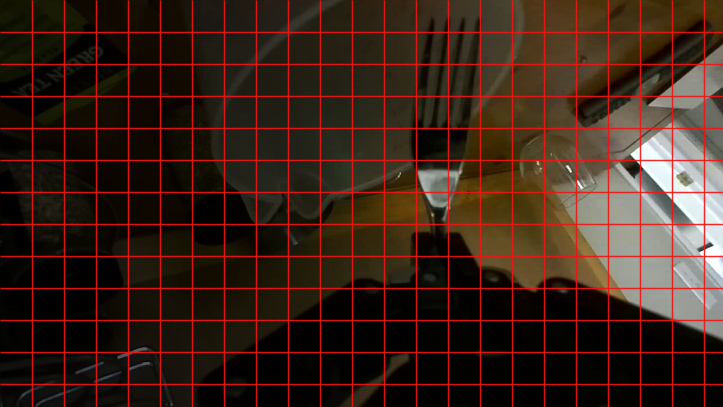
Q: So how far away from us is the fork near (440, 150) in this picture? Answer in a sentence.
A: The estimated depth of the fork near (440, 150) from the camera is 6.1 in.
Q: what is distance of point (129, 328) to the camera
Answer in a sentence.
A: The picture puts point (129, 328) at a depth of 13.6 in.
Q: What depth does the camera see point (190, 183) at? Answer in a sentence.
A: Point (190, 183) lies at roughly 10.0 in from the camera.
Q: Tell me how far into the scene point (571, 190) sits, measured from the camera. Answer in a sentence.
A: The camera sees point (571, 190) at a depth of 25.3 in.
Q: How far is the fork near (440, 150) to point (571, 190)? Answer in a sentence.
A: The fork near (440, 150) and point (571, 190) sit about 22.4 in from each other.
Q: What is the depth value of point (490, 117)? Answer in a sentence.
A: By my estimate, point (490, 117) is 20.5 in from the camera.
